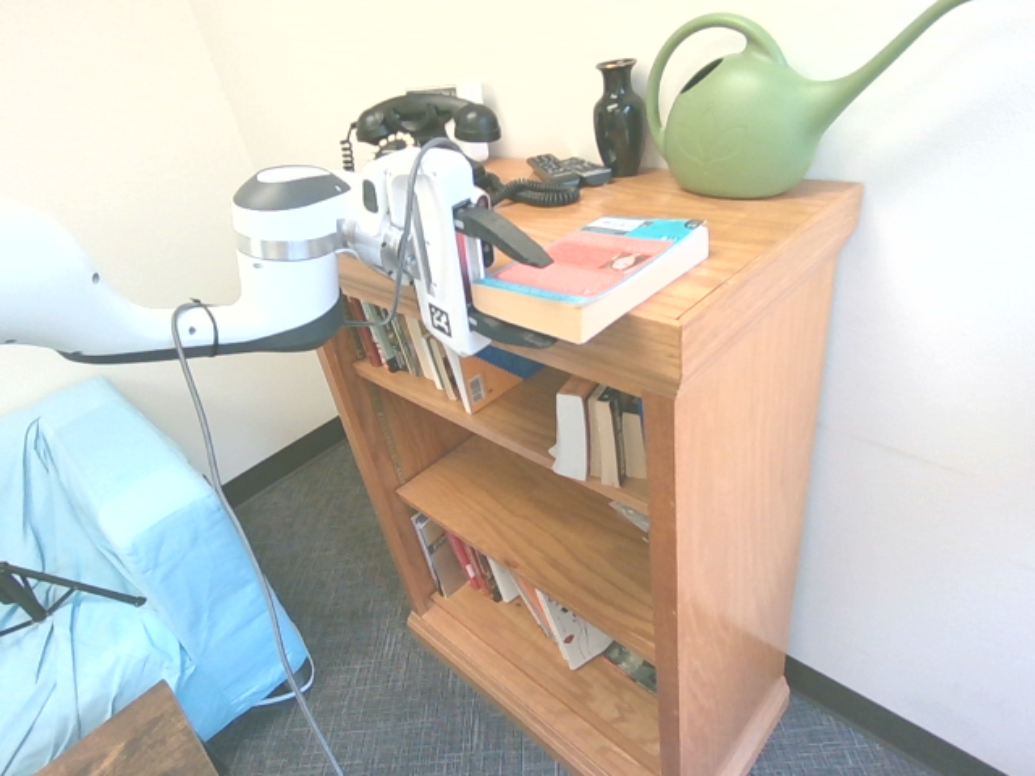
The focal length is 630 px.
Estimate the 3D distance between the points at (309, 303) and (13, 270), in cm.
23.3
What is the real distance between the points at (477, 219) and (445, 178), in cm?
4.2
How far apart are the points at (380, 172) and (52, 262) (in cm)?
26.1
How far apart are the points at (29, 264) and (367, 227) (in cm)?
26.3
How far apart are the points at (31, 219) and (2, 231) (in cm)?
2.5
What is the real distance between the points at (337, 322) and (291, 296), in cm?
6.1
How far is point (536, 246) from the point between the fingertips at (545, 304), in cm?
5.0
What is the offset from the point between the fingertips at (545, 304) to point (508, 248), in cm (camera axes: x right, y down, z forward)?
-3.1, -4.3, -2.2
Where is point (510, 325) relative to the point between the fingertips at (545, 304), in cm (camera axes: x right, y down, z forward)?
-3.0, 1.3, 5.0
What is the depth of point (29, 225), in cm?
46.3
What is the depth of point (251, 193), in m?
0.58
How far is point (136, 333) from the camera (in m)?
0.54
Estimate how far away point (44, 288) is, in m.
0.47
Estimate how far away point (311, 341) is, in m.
0.65
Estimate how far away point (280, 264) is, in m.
0.60
